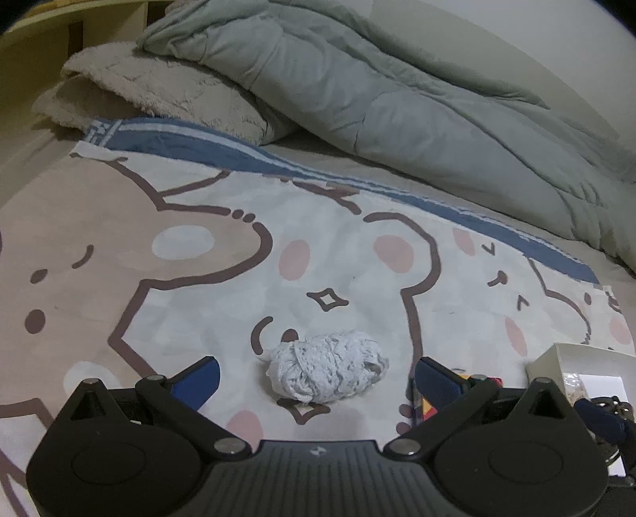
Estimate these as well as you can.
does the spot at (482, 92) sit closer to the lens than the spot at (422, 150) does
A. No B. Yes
A. No
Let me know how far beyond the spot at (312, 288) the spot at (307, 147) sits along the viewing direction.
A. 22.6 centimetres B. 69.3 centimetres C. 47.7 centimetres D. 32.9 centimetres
A. 22.6 centimetres
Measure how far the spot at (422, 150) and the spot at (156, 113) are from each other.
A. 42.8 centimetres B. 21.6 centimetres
A. 42.8 centimetres
